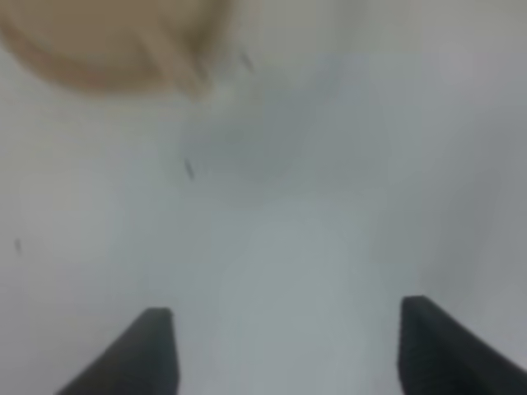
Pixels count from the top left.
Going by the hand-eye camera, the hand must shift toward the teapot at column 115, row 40 up.
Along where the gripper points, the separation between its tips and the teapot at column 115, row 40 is 0.140 meters.
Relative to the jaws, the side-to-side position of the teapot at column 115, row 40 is 0.066 meters to the left.
